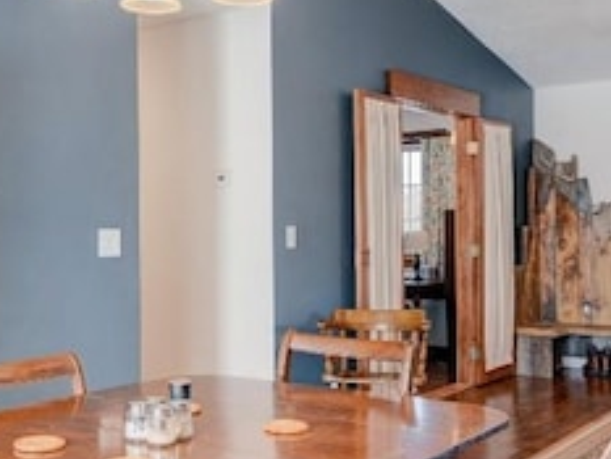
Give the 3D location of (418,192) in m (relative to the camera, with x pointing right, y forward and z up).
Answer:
(1.09, 8.73, 0.37)

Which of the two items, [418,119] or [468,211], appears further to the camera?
[418,119]

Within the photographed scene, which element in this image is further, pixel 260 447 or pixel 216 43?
pixel 216 43

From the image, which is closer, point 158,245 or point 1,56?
point 1,56

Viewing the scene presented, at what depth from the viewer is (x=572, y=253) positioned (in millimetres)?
7541

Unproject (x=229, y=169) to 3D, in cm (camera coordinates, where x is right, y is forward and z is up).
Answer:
(-44, 482, 34)

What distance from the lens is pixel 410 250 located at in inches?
341

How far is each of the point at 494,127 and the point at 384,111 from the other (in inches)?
64.3

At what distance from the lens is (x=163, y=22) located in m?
5.07

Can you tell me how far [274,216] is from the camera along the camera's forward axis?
467 cm

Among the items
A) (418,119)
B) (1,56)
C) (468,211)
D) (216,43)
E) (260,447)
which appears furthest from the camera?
(418,119)

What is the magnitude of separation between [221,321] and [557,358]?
3.54 m

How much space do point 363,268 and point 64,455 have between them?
3.53m

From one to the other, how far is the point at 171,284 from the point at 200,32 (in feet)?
4.88

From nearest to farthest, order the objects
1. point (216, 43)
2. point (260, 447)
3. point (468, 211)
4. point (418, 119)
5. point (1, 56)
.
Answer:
point (260, 447), point (1, 56), point (216, 43), point (468, 211), point (418, 119)

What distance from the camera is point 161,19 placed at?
5.04m

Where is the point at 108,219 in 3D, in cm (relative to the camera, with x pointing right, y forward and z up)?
(-86, 367, 5)

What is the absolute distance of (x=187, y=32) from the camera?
501 centimetres

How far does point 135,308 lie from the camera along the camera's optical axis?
378 centimetres

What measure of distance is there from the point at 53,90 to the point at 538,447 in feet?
10.5

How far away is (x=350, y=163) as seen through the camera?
5.26 meters

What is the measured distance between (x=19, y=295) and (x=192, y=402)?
4.35 feet

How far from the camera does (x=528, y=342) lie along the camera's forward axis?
725cm
